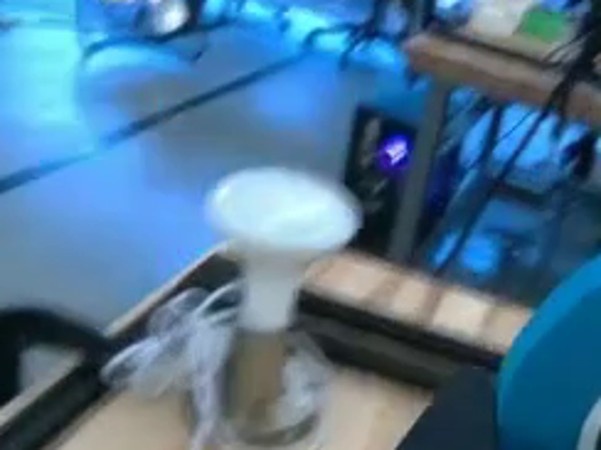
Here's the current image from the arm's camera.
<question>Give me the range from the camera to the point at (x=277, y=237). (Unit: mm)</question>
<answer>494 mm</answer>
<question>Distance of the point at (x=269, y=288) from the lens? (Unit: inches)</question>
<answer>21.2 in</answer>
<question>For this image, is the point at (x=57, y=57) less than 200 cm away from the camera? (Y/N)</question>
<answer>N</answer>
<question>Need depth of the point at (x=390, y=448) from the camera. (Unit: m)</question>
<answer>0.574 m</answer>
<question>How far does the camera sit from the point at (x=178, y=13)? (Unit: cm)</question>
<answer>408.2 cm</answer>
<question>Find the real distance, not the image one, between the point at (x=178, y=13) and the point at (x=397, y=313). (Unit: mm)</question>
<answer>3583 mm</answer>
